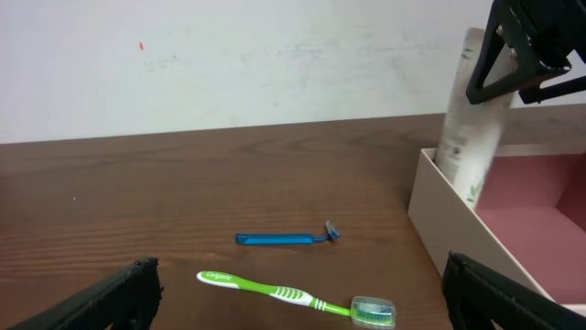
Query: In this image, how far are the gripper's fingertips from the toothbrush near (373,314)? [m]
Result: 0.187 m, roughly.
